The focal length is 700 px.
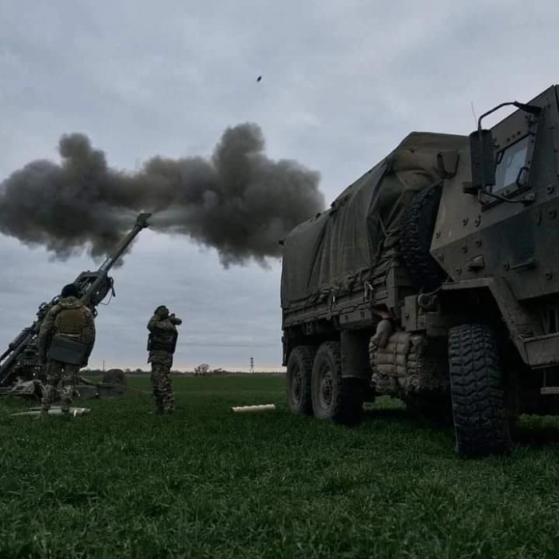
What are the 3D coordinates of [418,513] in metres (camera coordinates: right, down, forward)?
(0.71, 1.20, 3.59)

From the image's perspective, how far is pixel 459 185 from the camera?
6.53 meters

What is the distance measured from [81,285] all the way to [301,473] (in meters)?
12.1

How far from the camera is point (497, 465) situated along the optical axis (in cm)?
516

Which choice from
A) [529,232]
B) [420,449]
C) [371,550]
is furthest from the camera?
[420,449]

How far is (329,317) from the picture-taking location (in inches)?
372

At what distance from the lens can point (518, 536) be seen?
322 cm

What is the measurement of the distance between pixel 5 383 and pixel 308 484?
45.8 feet

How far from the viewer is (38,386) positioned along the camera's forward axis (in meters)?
15.7

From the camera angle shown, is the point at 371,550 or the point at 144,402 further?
the point at 144,402

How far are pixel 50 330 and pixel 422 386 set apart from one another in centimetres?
622

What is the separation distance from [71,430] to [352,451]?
3265mm

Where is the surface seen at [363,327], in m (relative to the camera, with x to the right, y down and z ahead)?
(1.02, 0.57, 8.46)

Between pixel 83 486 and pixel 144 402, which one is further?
pixel 144 402

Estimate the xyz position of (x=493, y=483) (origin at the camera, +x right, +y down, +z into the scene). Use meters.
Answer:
(1.35, 1.29, 4.45)

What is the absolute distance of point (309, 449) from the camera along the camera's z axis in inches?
243

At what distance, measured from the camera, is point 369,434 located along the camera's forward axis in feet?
24.5

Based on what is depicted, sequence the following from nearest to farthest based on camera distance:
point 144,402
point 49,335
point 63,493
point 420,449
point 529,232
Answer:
point 63,493, point 529,232, point 420,449, point 49,335, point 144,402

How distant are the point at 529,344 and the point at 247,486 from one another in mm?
2345

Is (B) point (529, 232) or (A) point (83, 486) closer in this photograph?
(A) point (83, 486)

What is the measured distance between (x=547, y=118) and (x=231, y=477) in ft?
11.8

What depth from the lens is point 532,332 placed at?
5.33 meters

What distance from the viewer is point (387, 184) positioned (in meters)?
7.90
